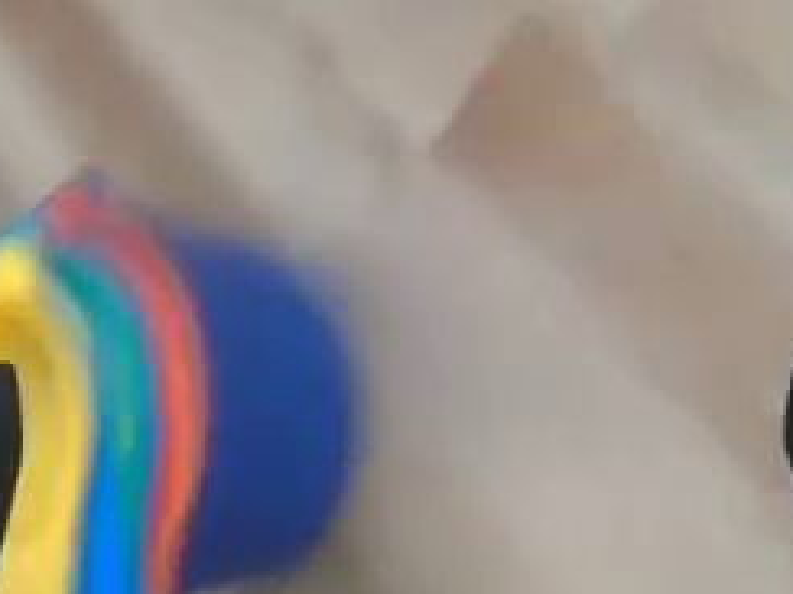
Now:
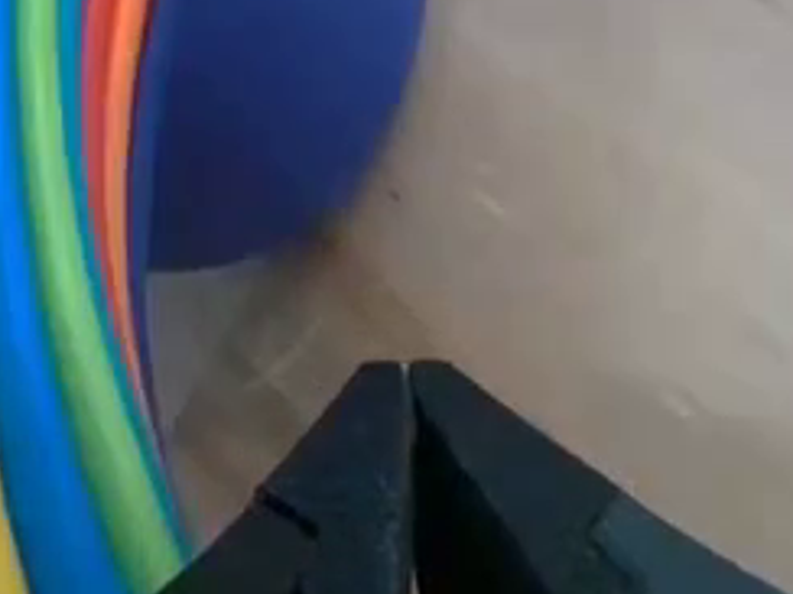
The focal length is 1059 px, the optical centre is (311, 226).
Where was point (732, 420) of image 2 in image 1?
out of view
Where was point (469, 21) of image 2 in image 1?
[432, 415]
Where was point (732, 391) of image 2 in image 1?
out of view
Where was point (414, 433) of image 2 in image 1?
on the gripper
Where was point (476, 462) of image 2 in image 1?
on the gripper
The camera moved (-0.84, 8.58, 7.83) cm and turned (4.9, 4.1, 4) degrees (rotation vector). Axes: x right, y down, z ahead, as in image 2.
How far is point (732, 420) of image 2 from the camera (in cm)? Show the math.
In image 1: out of view, so can't triangulate
Estimated depth: about 11.5 cm
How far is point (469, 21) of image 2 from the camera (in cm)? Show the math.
In image 1: (432, 415)
Lens distortion: small
Corrected for the turn = (432, 415) rotated by (-4.9, -4.1, -4) degrees = (374, 502)
Disparity in y = 502 - 21 = 481 px
Pixels from centre = 502 - 226 = 276 px
Depth = (focal length * move down - pixels from centre * move ahead) / disparity = (1059 * 8.58 - 276 * 7.83) / 481 = (9086.22 - 2161.08) / 481 = 6925.14 / 481 = 14.4 cm
